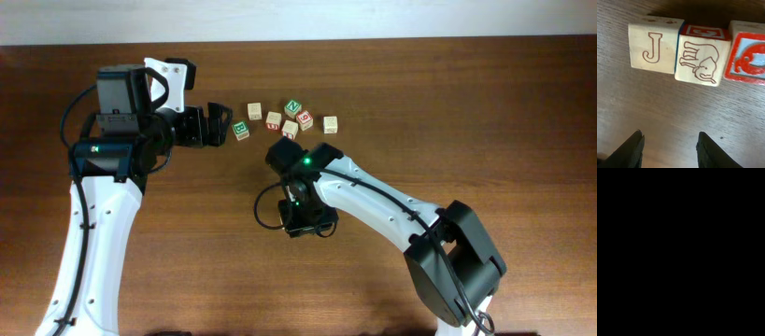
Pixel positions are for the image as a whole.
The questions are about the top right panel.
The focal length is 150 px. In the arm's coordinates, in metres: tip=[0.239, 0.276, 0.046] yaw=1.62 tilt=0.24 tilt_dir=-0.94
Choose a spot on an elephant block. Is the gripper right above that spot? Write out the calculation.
Elephant block: pixel (703, 55)
Going straight down, the gripper lands at: (681, 88)
Gap right in the image ≈ 0.014 m
Gap up in the image ≈ 0.046 m
Image right, in the arm's axes = (cos(yaw), sin(yaw)) = (cos(1.62), sin(1.62)) = (-0.049, 0.999)
Image up, in the arm's axes = (-sin(yaw), cos(yaw)) = (-0.999, -0.049)
Move = gap right × image right + gap up × image up = 0.014 × (-0.049, 0.999) + 0.046 × (-0.999, -0.049) = (-0.047, 0.012) m
Goal = tip + move = (0.239, 0.276) + (-0.047, 0.012) = (0.192, 0.288) m
Distance to move = √((-0.047)² + 0.012²) = 0.049 m
Lined up (within 0.02 m)? 0.049 ≥ 0.02, so no
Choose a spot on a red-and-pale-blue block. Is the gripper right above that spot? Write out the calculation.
Red-and-pale-blue block: pixel (759, 56)
Going straight down, the gripper lands at: (681, 88)
Gap right in the image ≈ 0.045 m
Gap up in the image ≈ 0.049 m
Image right, in the arm's axes = (cos(yaw), sin(yaw)) = (cos(1.62), sin(1.62)) = (-0.049, 0.999)
Image up, in the arm's axes = (-sin(yaw), cos(yaw)) = (-0.999, -0.049)
Move = gap right × image right + gap up × image up = 0.045 × (-0.049, 0.999) + 0.049 × (-0.999, -0.049) = (-0.051, 0.043) m
Goal = tip + move = (0.239, 0.276) + (-0.051, 0.043) = (0.188, 0.319) m
Distance to move = √((-0.051)² + 0.043²) = 0.067 m
Lined up (within 0.02 m)? 0.067 ≥ 0.02, so no
